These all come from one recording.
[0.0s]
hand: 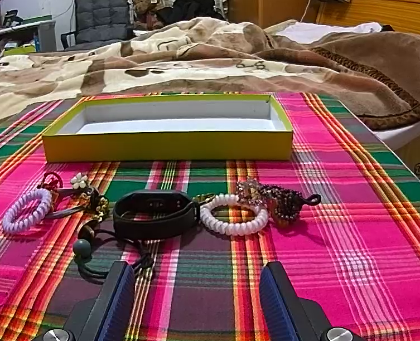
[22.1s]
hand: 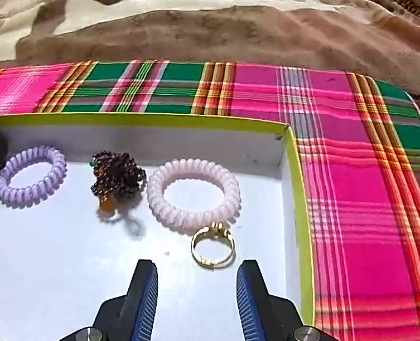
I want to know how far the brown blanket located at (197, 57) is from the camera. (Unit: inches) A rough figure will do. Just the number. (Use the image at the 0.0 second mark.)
50

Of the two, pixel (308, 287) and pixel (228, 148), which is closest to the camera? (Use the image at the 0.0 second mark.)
pixel (308, 287)

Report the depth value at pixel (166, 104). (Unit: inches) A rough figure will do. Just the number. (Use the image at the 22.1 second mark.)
11

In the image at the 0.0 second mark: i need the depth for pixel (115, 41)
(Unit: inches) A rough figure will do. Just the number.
92

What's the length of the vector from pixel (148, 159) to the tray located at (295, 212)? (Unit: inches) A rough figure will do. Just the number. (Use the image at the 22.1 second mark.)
4

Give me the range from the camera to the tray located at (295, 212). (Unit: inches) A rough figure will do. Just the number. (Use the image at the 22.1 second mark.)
7

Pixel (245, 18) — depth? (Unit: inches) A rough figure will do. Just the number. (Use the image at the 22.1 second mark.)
23

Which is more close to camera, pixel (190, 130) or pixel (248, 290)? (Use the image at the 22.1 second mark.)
pixel (248, 290)

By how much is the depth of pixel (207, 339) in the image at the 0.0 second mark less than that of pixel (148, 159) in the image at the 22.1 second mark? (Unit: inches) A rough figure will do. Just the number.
2

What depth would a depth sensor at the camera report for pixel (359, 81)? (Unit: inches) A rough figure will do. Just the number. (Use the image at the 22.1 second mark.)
12

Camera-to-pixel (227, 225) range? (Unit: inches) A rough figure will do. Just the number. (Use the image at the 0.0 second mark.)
10

